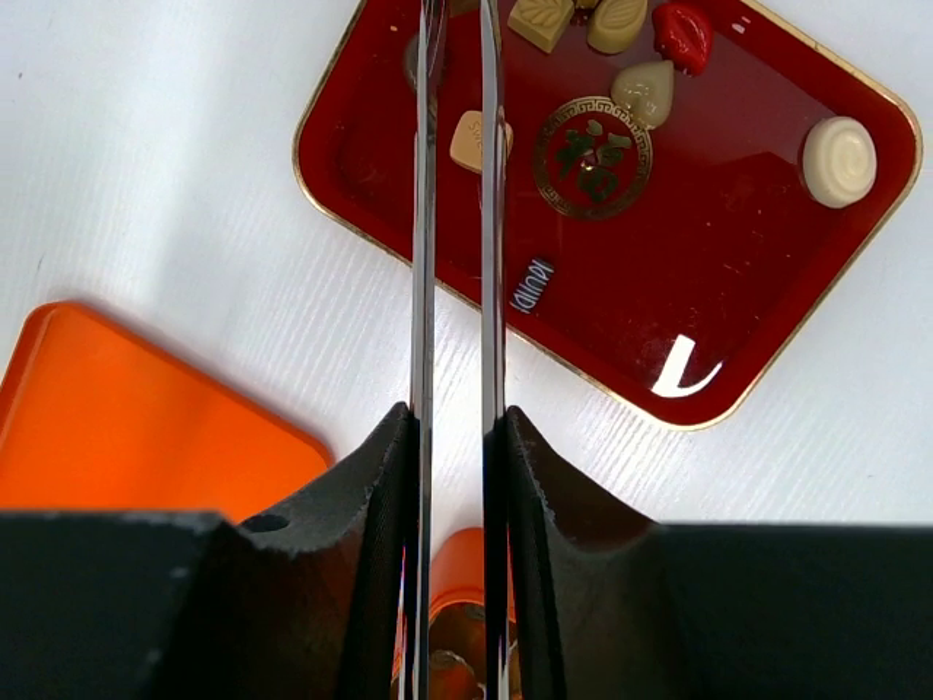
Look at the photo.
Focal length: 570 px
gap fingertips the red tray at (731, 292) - 18.2 centimeters
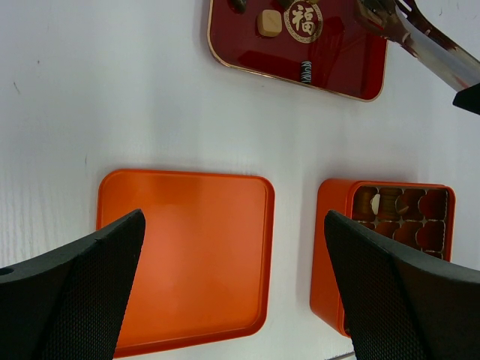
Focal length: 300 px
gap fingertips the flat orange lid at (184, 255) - 18.3 centimeters
